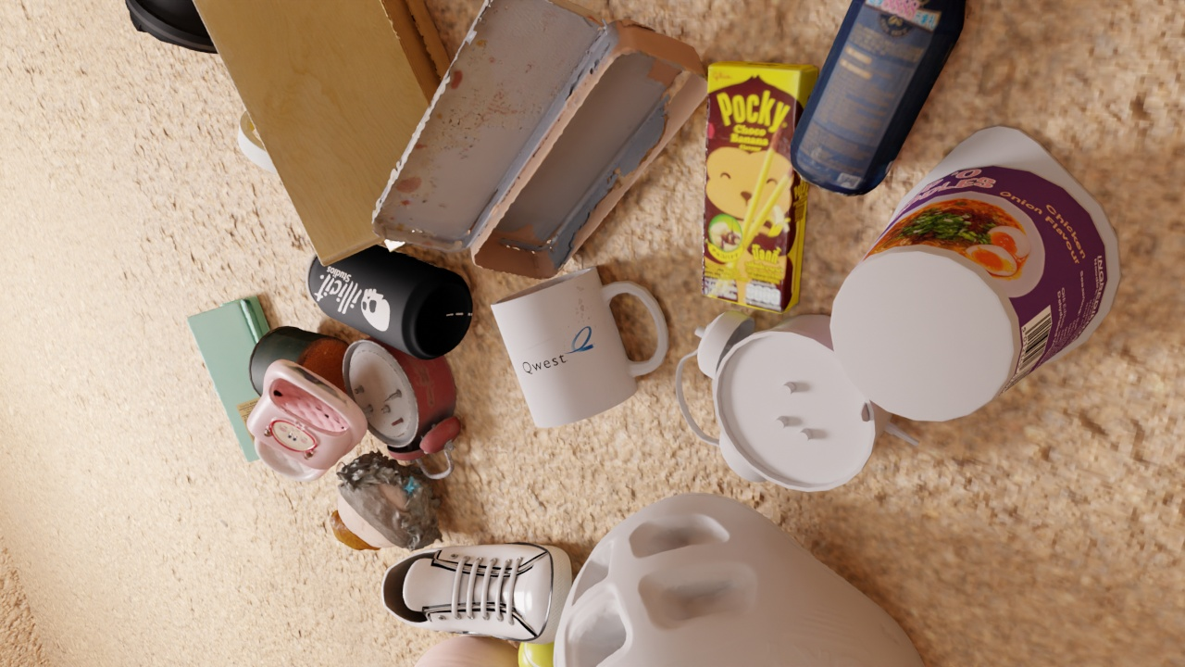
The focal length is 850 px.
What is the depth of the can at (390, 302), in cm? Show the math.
Edge pixels: (310, 264), (468, 328)
Real size parallel to the image plane: about 15.2 cm
Size in pixels = sqrt((468 - 310)^2 + (328 - 264)^2) = 170 px
Distance = focal length * real size / size in pixels = 850 * 15.2 / 170 = 76.0 cm
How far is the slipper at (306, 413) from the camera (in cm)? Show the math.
Edge pixels: (266, 371), (364, 436)
Real size parallel to the image plane: about 11.4 cm
Size in pixels = sqrt((364 - 266)^2 + (436 - 371)^2) = 118 px
Distance = focal length * real size / size in pixels = 850 * 11.4 / 118 = 82.1 cm
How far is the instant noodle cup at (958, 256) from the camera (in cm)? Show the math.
Edge pixels: (862, 394), (1081, 185)
Real size parallel to the image plane: about 15.0 cm
Size in pixels = sqrt((1081 - 862)^2 + (394 - 185)^2) = 303 px
Distance = focal length * real size / size in pixels = 850 * 15.0 / 303 = 42.1 cm
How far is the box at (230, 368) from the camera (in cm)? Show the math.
Edge pixels: (196, 314), (256, 459)
Real size parallel to the image plane: about 18.4 cm
Size in pixels = sqrt((256 - 196)^2 + (459 - 314)^2) = 157 px
Distance = focal length * real size / size in pixels = 850 * 18.4 / 157 = 99.6 cm
